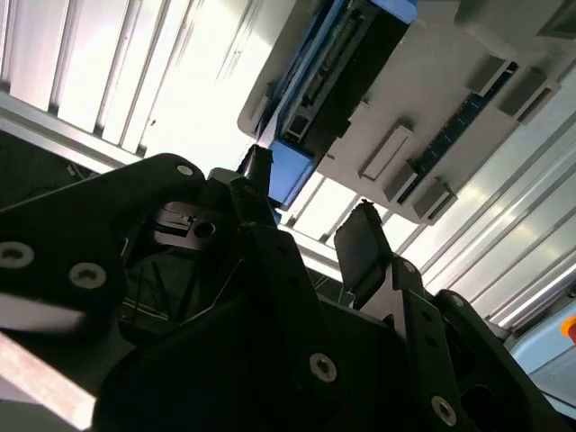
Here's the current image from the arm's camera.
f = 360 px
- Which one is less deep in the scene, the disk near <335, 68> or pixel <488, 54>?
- The disk near <335, 68>
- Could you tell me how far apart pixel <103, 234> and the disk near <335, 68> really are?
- 11.0 centimeters
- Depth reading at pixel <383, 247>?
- 12.6 centimeters
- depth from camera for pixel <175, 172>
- 10.0 centimeters
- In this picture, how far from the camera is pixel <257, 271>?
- 8.1 centimeters
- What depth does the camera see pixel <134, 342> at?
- 6.6 centimeters
